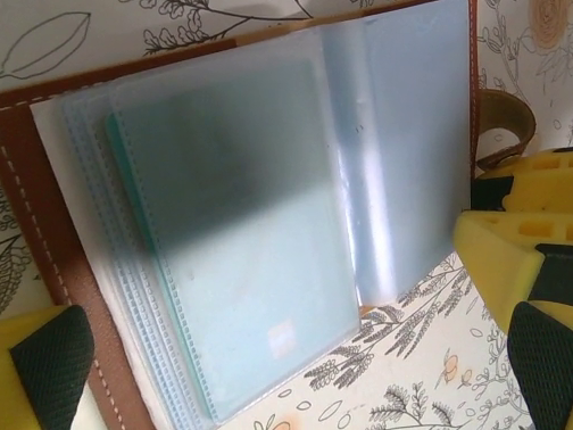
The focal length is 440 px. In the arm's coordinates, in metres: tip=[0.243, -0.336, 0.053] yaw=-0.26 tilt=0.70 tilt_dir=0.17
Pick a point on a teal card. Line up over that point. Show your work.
Teal card: pixel (230, 253)
Spot straight below the gripper: (234, 280)
Offset right in the image ≈ 0.000 m
Offset up in the image ≈ 0.007 m
Image right, in the arm's axes = (cos(yaw), sin(yaw)) = (cos(-0.26), sin(-0.26)) = (0.966, -0.257)
Image up, in the arm's axes = (-sin(yaw), cos(yaw)) = (0.257, 0.966)
Move = offset right × image right + offset up × image up = 0.000 × (0.966, -0.257) + 0.007 × (0.257, 0.966) = (0.002, 0.007) m
Target = tip + move = (0.243, -0.336) + (0.002, 0.007) = (0.245, -0.329) m
Distance to move = √(0.002² + 0.007²) = 0.007 m
Lined up before moving (within 0.02 m)? 0.007 < 0.02, so yes
